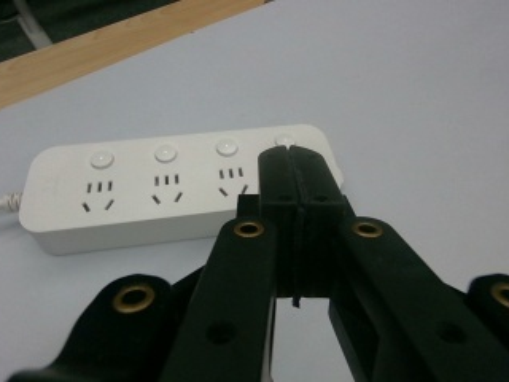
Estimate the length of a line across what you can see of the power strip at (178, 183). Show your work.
Real size ≈ 7.3 cm
Edge pixels: (173, 136), (185, 237)
Apparent size = √((185 - 173)² + (237 - 136)²) = 102 px
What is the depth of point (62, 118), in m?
0.296
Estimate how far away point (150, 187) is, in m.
0.223
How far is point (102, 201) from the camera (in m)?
0.215
